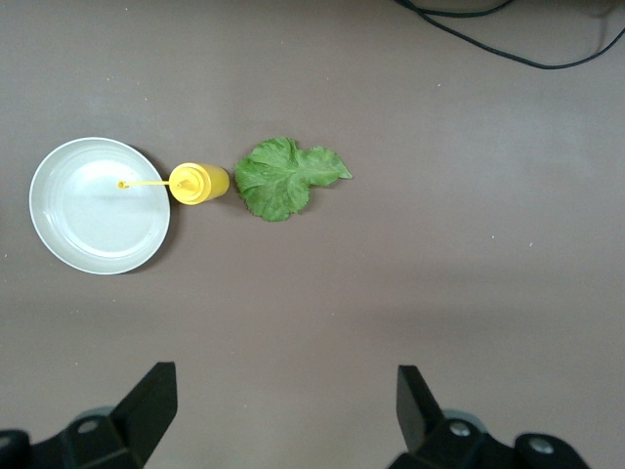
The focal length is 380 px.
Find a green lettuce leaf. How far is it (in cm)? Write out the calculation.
Pixel: (286, 178)
Opposite edges: (244, 201), (325, 148)
Span in the image = √((325 - 244)² + (201 - 148)²) = 97 px
Real span ≈ 14.3 cm
Distance from the camera = focal length × real span / span in the image = 380 × 14.3 / 97 = 56.0 cm
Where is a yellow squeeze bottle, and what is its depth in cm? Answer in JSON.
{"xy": [201, 184], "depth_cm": 42.1}
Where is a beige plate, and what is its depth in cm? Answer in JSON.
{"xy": [100, 205], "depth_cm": 56.0}
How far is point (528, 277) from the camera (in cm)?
61.1
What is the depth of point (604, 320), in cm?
62.8
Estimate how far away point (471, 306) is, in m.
0.61
